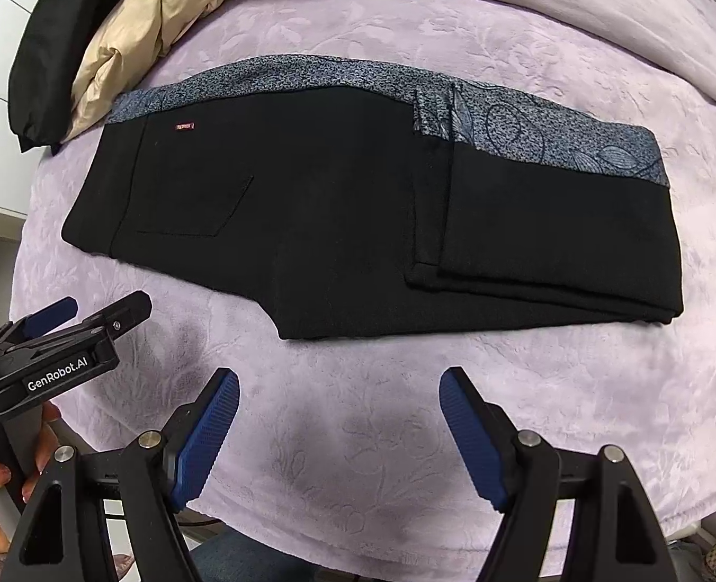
### How far into the scene is the point at (93, 254), counting from the camera? Tell me briefly.
About 266 mm.

### the point at (367, 503) further than 100 mm from cam
(yes/no)
yes

### What's the z-distance of the back pocket from the camera? Tell me briefly.
Depth: 236 mm.

